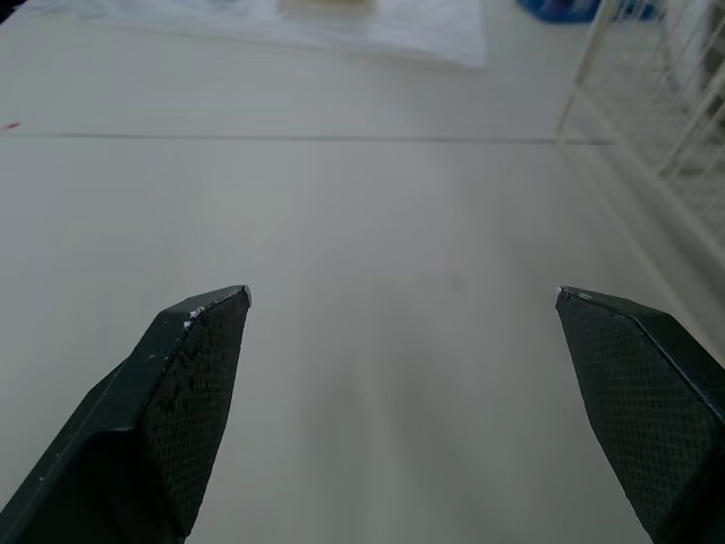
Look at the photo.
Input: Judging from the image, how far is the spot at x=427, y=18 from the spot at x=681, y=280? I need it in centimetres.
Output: 34 cm
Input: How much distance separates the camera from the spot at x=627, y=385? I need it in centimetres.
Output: 7 cm
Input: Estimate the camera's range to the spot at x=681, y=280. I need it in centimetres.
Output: 22 cm
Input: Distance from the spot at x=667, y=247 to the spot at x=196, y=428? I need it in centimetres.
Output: 25 cm
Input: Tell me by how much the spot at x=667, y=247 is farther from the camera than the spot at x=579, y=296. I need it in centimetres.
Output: 14 cm
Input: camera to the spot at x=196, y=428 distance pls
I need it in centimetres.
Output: 7 cm
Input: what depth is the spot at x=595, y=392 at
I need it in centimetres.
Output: 9 cm
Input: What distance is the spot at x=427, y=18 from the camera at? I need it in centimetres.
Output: 43 cm
